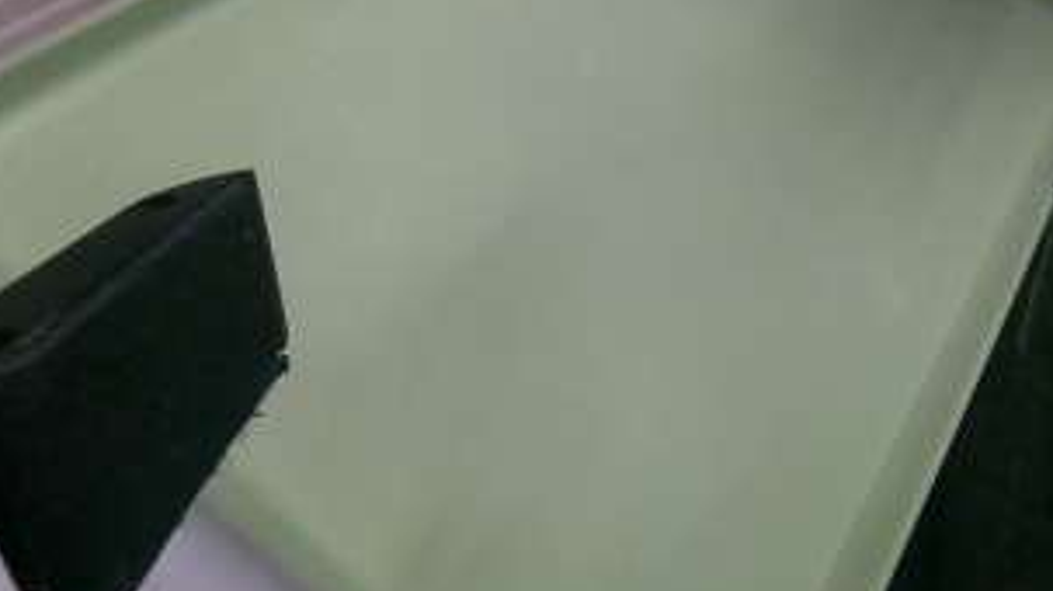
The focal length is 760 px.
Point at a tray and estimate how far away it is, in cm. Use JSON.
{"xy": [648, 106], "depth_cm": 26.2}
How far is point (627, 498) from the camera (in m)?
0.197
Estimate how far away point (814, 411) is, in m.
0.222
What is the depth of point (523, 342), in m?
0.210
